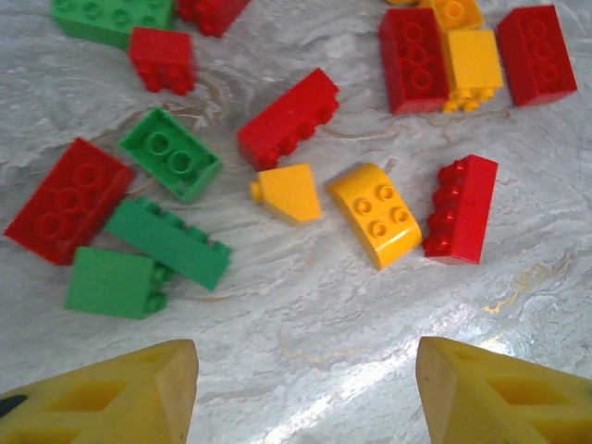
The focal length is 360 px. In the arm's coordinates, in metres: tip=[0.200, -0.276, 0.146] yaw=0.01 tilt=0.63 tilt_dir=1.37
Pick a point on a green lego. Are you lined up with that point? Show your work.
Green lego: at (163, 147)
Spot straight below the gripper: (273, 316)
Gap right in the image ≈ -0.066 m
Gap up in the image ≈ 0.098 m
Image right, in the arm's axes = (cos(yaw), sin(yaw)) = (cos(0.01), sin(0.01)) = (1.000, 0.010)
Image up, in the arm's axes = (-sin(yaw), cos(yaw)) = (-0.010, 1.000)
Move = gap right · image right + gap up · image up = -0.066 · (1.000, 0.010) + 0.098 · (-0.010, 1.000) = (-0.067, 0.097) m
Target = tip + move = (0.200, -0.276) + (-0.067, 0.097) = (0.133, -0.179) m
Length of the move = √((-0.067)² + 0.097²) = 0.118 m
Lined up (within 0.02 m)? 0.118 ≥ 0.02, so no
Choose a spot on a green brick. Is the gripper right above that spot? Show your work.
Green brick: at (105, 22)
Spot straight below the gripper: (273, 316)
Gap right in the image ≈ -0.101 m
Gap up in the image ≈ 0.169 m
Image right, in the arm's axes = (cos(yaw), sin(yaw)) = (cos(0.01), sin(0.01)) = (1.000, 0.010)
Image up, in the arm's axes = (-sin(yaw), cos(yaw)) = (-0.010, 1.000)
Move = gap right · image right + gap up · image up = -0.101 · (1.000, 0.010) + 0.169 · (-0.010, 1.000) = (-0.103, 0.168) m
Target = tip + move = (0.200, -0.276) + (-0.103, 0.168) = (0.097, -0.108) m
Length of the move = √((-0.103)² + 0.168²) = 0.197 m
Lined up (within 0.02 m)? 0.197 ≥ 0.02, so no
